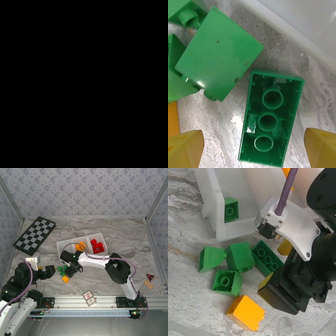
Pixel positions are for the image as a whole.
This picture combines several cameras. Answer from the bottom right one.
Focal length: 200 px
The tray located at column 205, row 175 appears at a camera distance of 0.281 m.
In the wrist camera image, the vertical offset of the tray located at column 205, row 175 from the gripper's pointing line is 0.022 m up.
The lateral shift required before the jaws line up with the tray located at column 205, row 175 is 0.075 m to the left.
